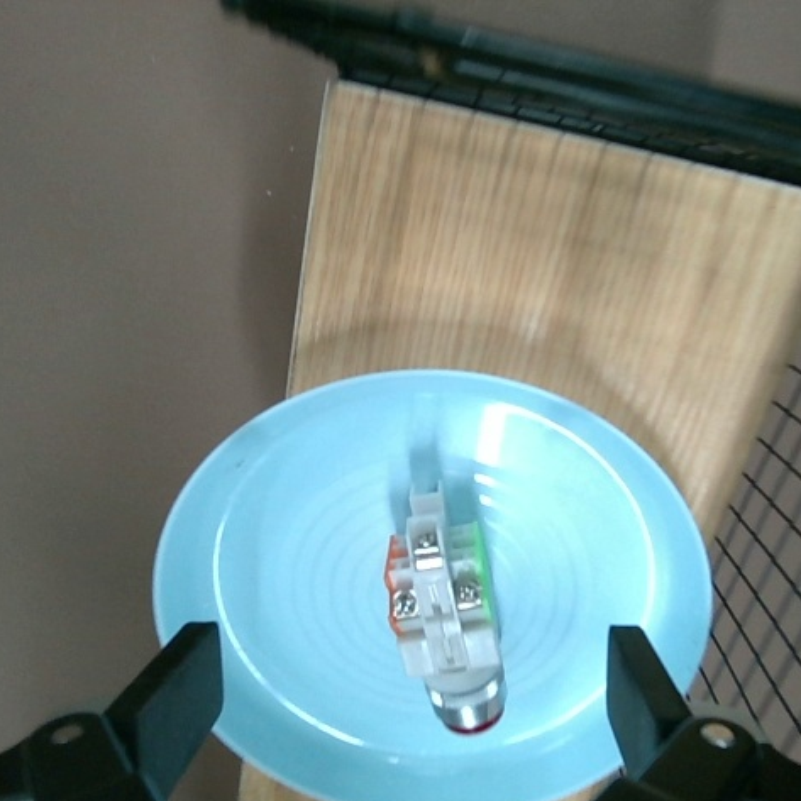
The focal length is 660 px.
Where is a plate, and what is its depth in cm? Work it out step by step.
Position in the image: (271, 551)
Opposite edges: (154, 591), (708, 591)
Span in pixels = 708 − 154 = 554 px
Actual span ≈ 17.9 cm
Distance from the camera = focal length × actual span ÷ span in pixels = 660 × 17.9 ÷ 554 = 21.3 cm
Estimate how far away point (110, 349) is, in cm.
36.7
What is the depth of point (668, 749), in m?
0.10
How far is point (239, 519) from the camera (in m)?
0.21
